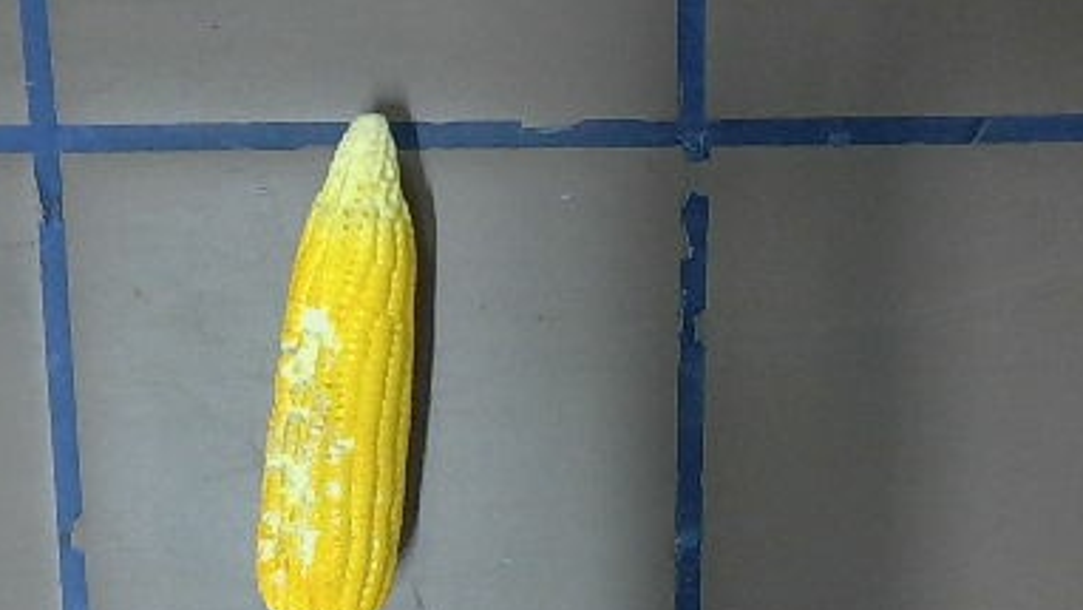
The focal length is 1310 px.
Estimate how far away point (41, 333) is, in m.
0.495
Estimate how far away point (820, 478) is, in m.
0.498
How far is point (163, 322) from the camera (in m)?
0.494
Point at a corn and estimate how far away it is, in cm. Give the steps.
Position in the image: (338, 435)
Endpoints: (279, 364), (409, 377)
Size in the image = √((409 − 279)² + (377 − 364)²) = 131 px
Actual size ≈ 4.6 cm
Distance = focal length × actual size / size in the image = 1310 × 4.6 / 131 = 46.0 cm
